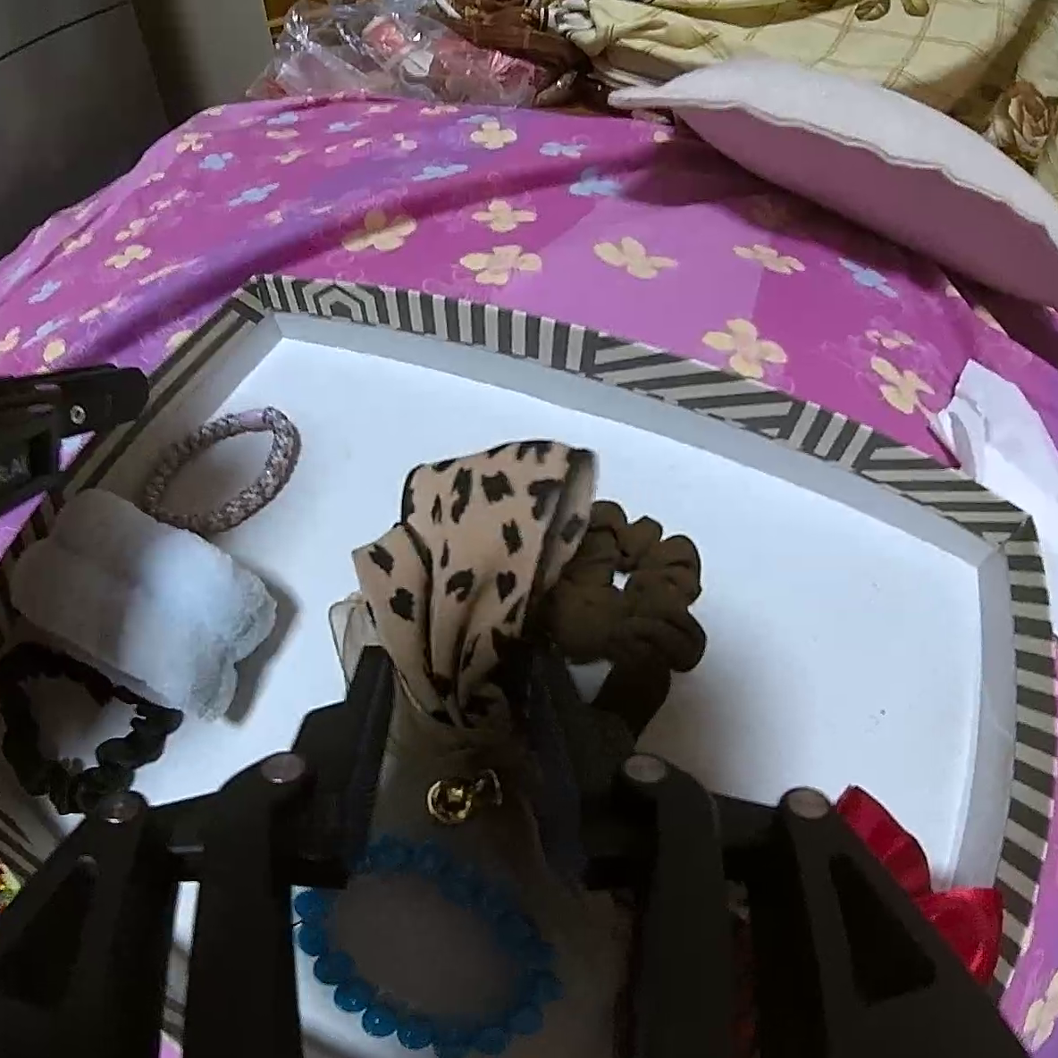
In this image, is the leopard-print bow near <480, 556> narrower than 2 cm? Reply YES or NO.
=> NO
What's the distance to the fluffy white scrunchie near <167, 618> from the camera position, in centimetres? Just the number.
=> 12.3
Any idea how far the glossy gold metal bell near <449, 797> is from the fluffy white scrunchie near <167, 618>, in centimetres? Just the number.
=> 8.2
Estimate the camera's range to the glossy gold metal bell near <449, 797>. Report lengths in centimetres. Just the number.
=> 11.8
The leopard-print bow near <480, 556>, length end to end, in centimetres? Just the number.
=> 6.2
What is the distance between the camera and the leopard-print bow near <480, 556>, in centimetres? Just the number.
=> 11.6
